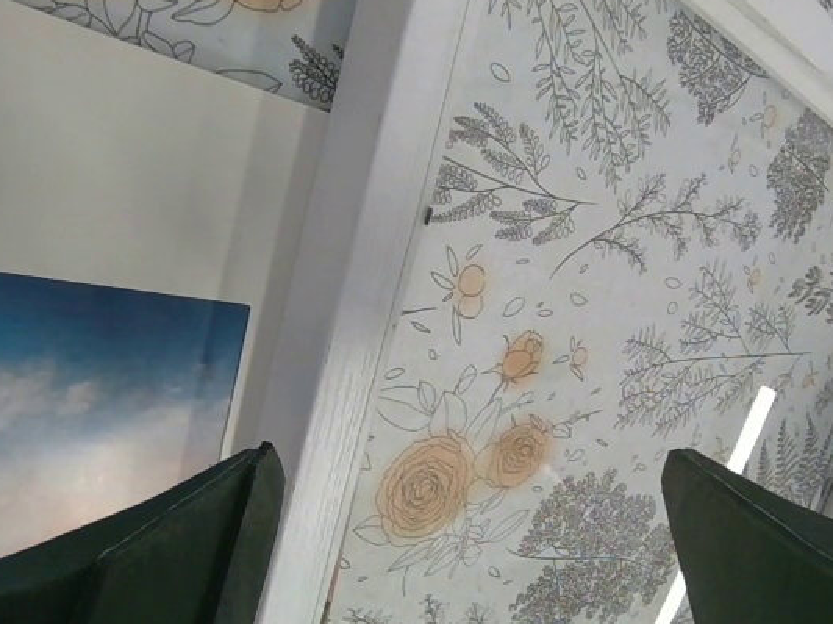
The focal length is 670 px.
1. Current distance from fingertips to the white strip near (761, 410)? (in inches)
about 10.6 in
